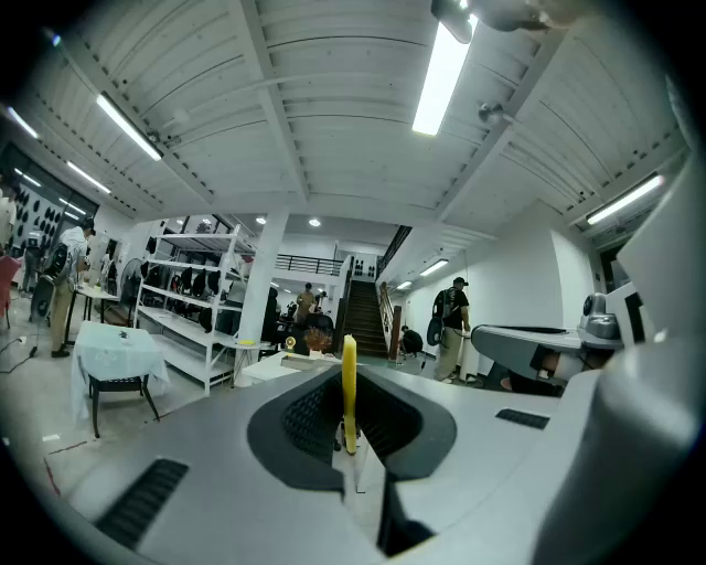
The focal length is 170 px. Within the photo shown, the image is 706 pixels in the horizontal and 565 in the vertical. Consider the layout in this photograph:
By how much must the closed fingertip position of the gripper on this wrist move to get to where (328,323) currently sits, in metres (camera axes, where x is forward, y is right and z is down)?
(1.612, -0.234, 0.384)

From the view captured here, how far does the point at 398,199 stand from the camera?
2.216 m

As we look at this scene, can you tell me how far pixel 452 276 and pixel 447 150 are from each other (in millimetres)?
2976

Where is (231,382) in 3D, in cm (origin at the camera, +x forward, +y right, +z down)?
(172.9, -155.9, 131.8)

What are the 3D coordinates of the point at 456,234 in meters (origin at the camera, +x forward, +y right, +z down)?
(2.757, 2.001, -0.905)

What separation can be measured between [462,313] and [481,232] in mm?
1350

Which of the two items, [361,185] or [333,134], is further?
[361,185]

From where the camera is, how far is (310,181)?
6.811ft

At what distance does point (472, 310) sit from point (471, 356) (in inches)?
36.54

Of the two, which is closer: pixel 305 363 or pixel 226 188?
pixel 305 363

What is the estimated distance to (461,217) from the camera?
2170 millimetres

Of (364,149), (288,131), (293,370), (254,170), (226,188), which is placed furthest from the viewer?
(226,188)

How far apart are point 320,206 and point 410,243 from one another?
2149mm

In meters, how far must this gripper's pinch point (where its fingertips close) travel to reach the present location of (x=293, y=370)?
1.021

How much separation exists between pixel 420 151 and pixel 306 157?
129.3 cm

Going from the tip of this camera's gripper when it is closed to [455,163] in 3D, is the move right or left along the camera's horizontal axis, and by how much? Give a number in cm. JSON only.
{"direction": "right", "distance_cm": 115.5}

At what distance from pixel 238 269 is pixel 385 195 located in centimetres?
221.1

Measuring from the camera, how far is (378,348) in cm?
410.4

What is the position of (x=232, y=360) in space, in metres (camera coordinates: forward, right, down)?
(1.957, -1.666, 1.107)

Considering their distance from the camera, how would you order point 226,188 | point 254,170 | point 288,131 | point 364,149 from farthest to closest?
point 226,188
point 254,170
point 364,149
point 288,131

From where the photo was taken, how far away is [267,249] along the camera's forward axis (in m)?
2.127

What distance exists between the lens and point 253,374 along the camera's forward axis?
0.750 metres

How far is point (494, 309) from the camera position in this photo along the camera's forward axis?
86.59 inches

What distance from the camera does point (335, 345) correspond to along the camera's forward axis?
12.387 ft

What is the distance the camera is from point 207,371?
52.90 inches

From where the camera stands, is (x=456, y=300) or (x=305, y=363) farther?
(x=456, y=300)

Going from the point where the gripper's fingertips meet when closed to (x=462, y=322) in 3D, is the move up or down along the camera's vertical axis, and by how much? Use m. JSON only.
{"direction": "down", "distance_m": 0.572}
